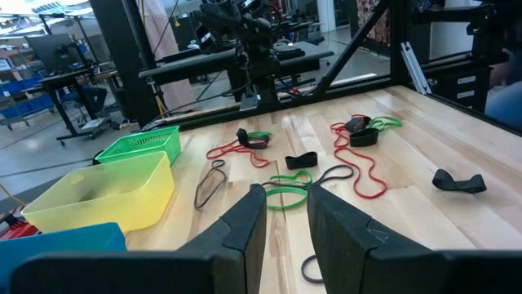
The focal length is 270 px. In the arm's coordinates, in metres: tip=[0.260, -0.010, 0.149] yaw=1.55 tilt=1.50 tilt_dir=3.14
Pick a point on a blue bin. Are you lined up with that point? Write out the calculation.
Blue bin: pixel (100, 237)
Where the gripper would land if lowered straight down: below the image
Offset right in the image ~ -0.223 m
Offset up in the image ~ 0.139 m
Image right, in the arm's axes = (cos(yaw), sin(yaw)) = (cos(1.55), sin(1.55)) = (0.021, 1.000)
Image up, in the arm's axes = (-sin(yaw), cos(yaw)) = (-1.000, 0.021)
Move = offset right * image right + offset up * image up = -0.223 * (0.021, 1.000) + 0.139 * (-1.000, 0.021) = (-0.144, -0.220) m
New position = tip + move = (0.260, -0.010) + (-0.144, -0.220) = (0.116, -0.230) m
Distance to move = sqrt((-0.144)**2 + (-0.220)**2) = 0.263 m
Lined up (within 0.02 m)? 0.263 >= 0.02, so no
